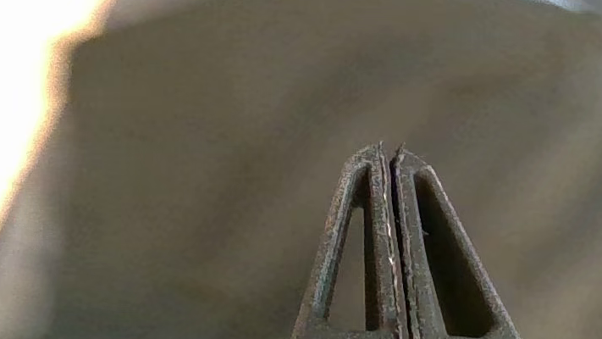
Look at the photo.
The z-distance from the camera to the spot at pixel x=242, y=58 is 0.225 meters.
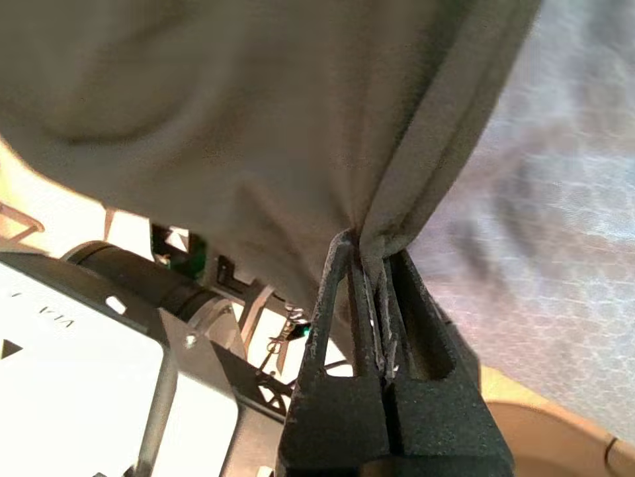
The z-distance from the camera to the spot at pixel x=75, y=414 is 0.287 meters.
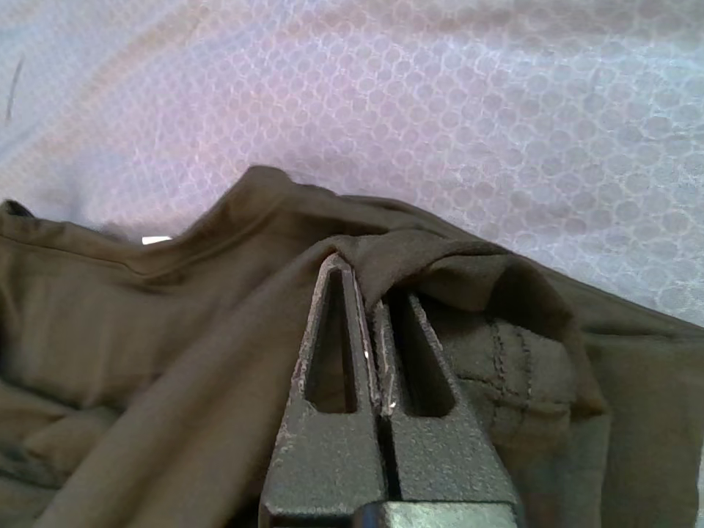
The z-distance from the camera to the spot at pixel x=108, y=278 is 0.246 meters.
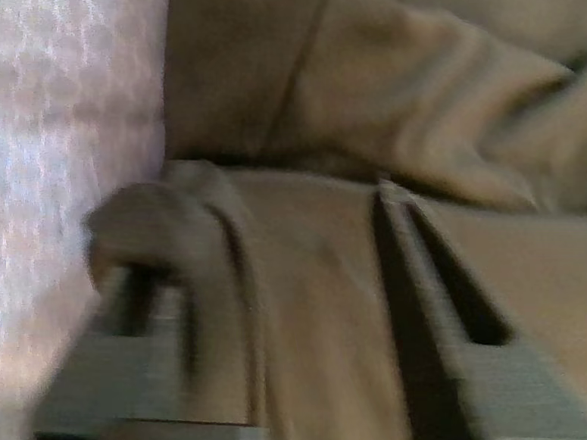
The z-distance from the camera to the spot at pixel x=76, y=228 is 0.124 meters.
